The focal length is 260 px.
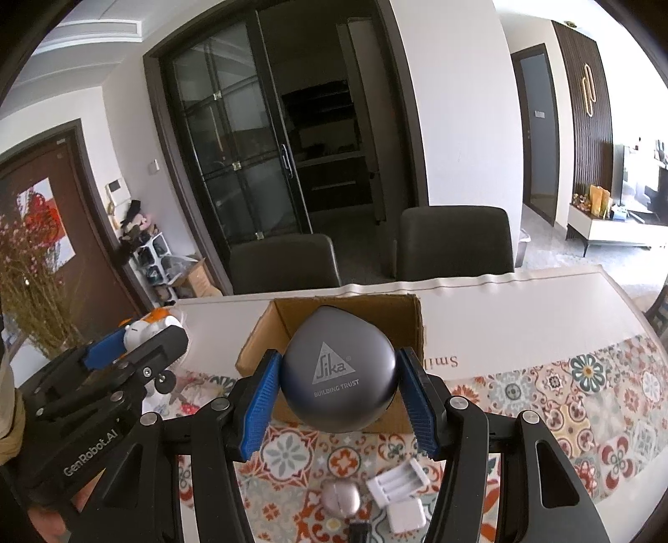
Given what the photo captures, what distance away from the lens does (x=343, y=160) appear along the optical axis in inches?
116.46

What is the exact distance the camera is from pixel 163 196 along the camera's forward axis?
1.455 m

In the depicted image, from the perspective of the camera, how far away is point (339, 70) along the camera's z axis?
2.277 metres

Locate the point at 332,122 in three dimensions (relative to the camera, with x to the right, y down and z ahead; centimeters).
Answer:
(-7.2, -206.4, 274.7)

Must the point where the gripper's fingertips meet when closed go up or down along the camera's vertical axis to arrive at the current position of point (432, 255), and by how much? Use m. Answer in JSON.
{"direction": "up", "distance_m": 0.137}

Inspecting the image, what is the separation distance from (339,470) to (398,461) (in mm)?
85

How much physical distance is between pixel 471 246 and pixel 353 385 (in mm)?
757

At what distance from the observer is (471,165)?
112.3cm

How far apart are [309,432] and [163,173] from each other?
1.834 meters

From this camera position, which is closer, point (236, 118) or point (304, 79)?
point (236, 118)

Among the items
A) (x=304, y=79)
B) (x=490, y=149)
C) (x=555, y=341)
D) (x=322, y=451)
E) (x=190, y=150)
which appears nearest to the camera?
(x=322, y=451)

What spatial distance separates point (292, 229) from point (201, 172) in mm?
770

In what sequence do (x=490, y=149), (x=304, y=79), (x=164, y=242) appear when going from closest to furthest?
(x=490, y=149) < (x=164, y=242) < (x=304, y=79)

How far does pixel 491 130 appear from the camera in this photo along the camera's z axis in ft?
3.211

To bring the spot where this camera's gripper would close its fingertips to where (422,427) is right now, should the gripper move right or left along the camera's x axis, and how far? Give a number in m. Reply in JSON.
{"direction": "right", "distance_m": 0.028}

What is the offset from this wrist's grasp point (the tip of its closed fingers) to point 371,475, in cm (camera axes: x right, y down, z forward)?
(4.5, 22.5, 15.7)

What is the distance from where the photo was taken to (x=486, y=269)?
71.0 cm

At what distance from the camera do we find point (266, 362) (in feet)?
0.335

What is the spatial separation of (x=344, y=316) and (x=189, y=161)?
1.841 m

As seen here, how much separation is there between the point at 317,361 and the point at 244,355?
0.257 meters

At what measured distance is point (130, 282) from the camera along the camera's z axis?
5.116ft

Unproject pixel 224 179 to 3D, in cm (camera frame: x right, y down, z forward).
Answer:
(-74.6, -71.1, 147.6)

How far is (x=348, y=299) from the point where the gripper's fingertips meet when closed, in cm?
25.5

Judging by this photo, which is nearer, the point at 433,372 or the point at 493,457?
the point at 493,457

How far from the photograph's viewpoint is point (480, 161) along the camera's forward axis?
1097 millimetres

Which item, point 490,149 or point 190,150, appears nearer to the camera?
point 490,149

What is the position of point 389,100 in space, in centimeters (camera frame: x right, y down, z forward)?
(29.7, -107.2, 116.9)
